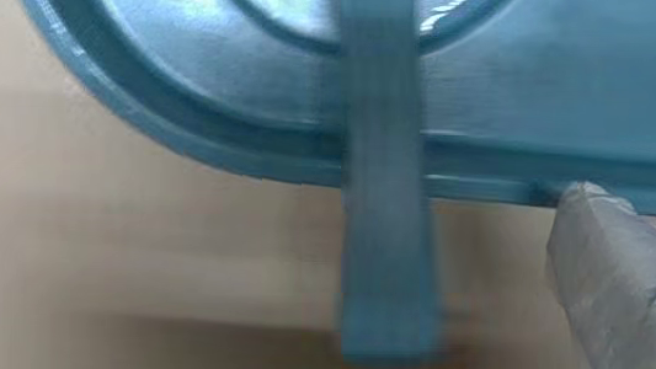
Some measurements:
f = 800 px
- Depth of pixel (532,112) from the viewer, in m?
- 0.178 m
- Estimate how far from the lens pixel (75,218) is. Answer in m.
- 0.205 m
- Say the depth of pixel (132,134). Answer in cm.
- 20.2 cm
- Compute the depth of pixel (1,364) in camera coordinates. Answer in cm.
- 21.1 cm
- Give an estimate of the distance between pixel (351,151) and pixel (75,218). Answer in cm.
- 8.7 cm
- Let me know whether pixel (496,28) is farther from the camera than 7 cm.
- Yes
